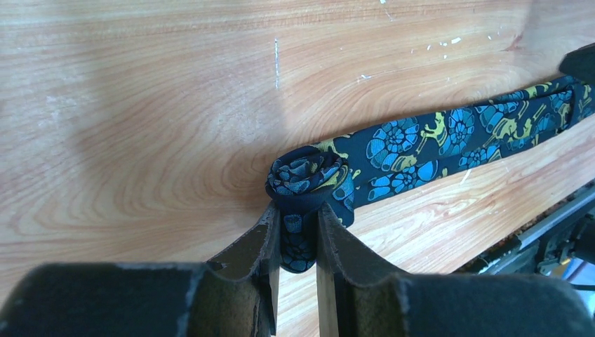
What is the distance between the camera and the small coil at (x=305, y=176)? Give it in inches.
Answer: Looking through the camera, the small coil at (x=305, y=176) is about 5.4in away.
From the camera's point of view, is pixel (x=47, y=22) or pixel (x=245, y=88) farther away?
Answer: As for pixel (x=245, y=88) and pixel (x=47, y=22), the farther away is pixel (x=245, y=88).
Depth estimate for pixel (x=16, y=95), please. Give it in inches.
Answer: Pixel (x=16, y=95) appears at a camera distance of 3.9in.
Is pixel (x=411, y=163) less than 10in out from the lens?
Answer: yes
Which one is closer to the lens, pixel (x=459, y=210) or pixel (x=274, y=192), in this image?
Answer: Pixel (x=459, y=210) and pixel (x=274, y=192) differ in depth, and the closer of them is pixel (x=274, y=192).
